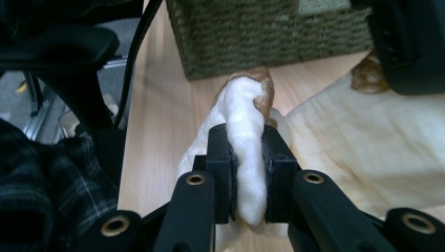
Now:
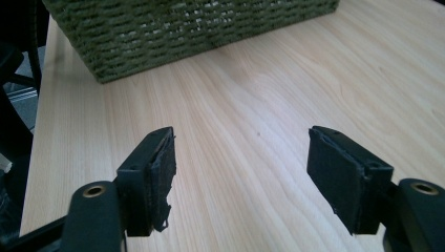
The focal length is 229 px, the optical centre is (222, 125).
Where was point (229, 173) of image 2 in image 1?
hidden
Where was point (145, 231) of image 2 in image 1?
on the gripper
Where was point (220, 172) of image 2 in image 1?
hidden
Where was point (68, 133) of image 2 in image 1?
[158, 124]
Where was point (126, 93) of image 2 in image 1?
[211, 94]
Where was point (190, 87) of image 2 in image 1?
[274, 100]
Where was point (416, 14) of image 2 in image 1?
out of view
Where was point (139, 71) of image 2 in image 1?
[224, 74]
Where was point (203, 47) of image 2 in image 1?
[290, 60]
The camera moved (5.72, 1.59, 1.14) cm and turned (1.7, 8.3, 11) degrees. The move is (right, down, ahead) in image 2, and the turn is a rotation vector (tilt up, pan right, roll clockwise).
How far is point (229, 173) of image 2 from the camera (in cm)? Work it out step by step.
Match in image 1: hidden, so can't triangulate
Estimated depth ≈ 21.5 cm
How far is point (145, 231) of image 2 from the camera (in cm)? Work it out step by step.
Match in image 1: it moves with the camera, so can't triangulate
Estimated depth ≈ 7.1 cm
